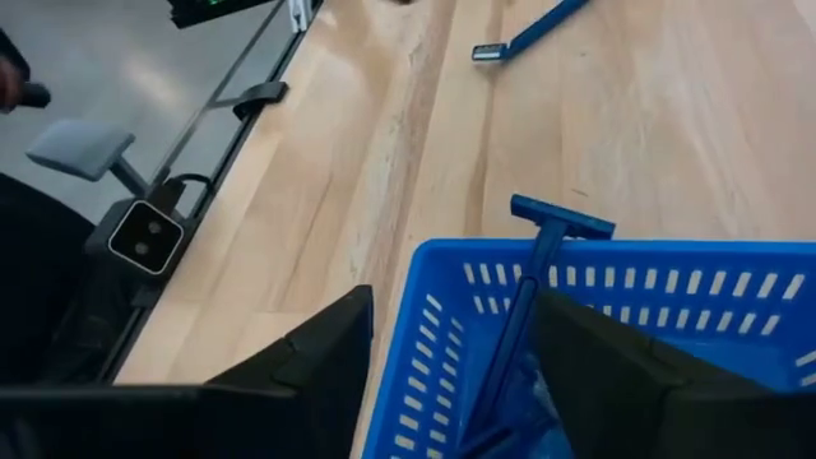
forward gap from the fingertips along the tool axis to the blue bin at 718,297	3.7 cm
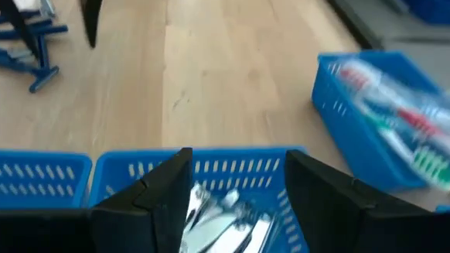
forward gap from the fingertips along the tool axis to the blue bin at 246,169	7.7 cm
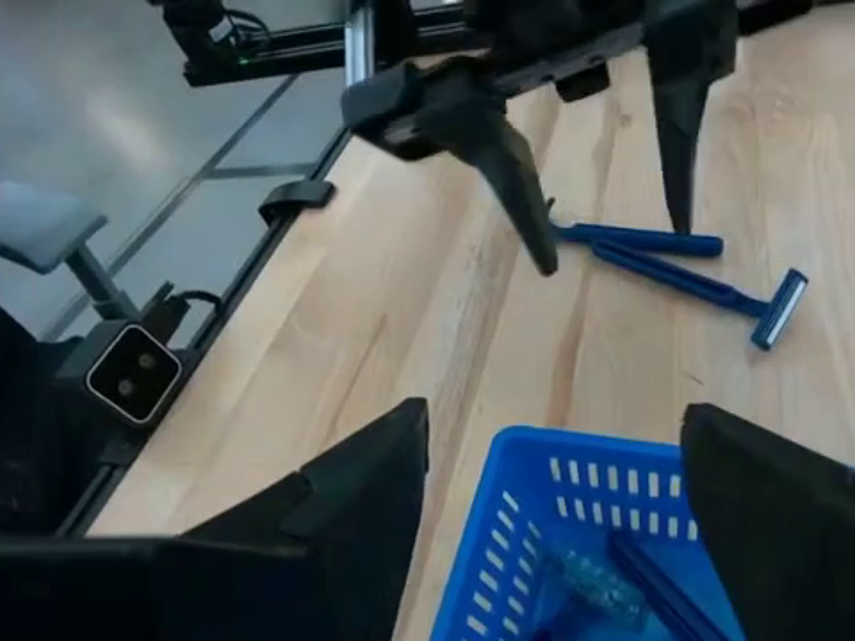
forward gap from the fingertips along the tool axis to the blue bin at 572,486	8.5 cm
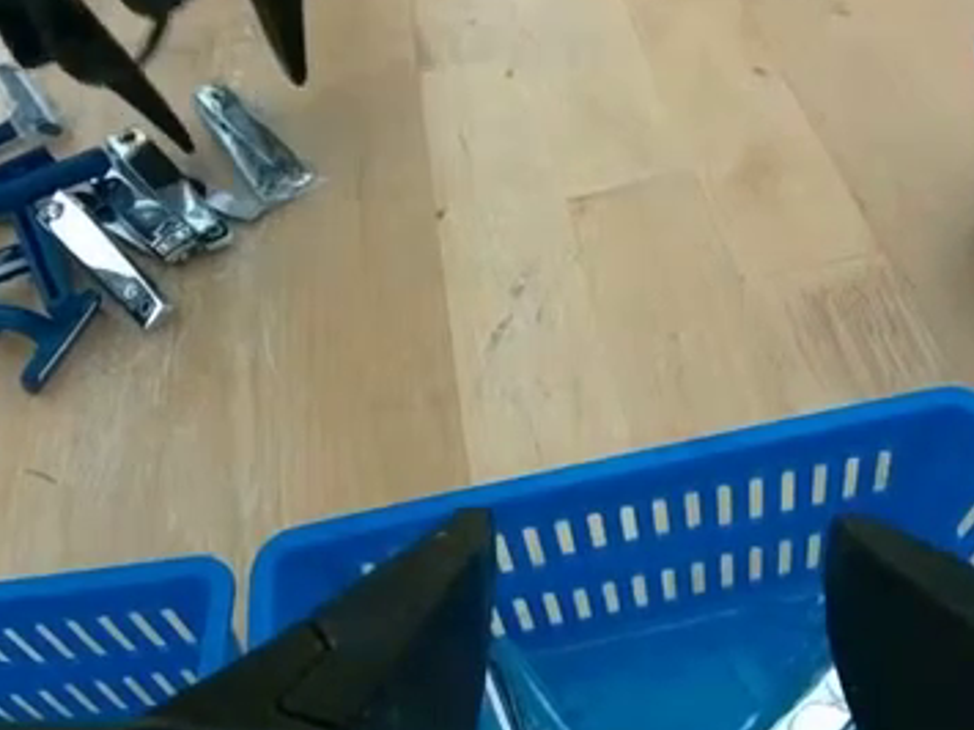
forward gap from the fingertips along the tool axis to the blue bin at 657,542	7.7 cm
